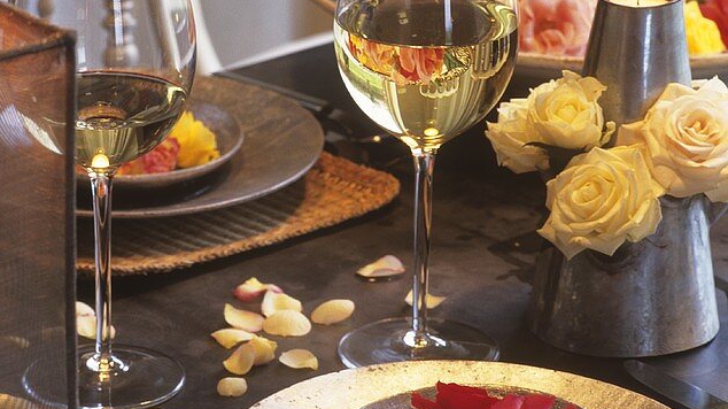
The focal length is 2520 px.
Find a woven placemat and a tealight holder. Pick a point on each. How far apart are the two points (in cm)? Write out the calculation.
Woven placemat: pixel (245, 220), depth ≈ 151.3 cm
Tealight holder: pixel (676, 251), depth ≈ 134.2 cm
Gap in the image plane ≈ 23.3 cm
Depth gap = 151.3 - 134.2 = 17.1 cm
Total distance = sqrt(gap in the image plane^2 + depth gap^2) = sqrt(23.3^2 + 17.1^2) = 28.9 cm
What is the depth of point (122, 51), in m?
1.284
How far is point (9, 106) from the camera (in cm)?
97.1
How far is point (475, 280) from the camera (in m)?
1.453
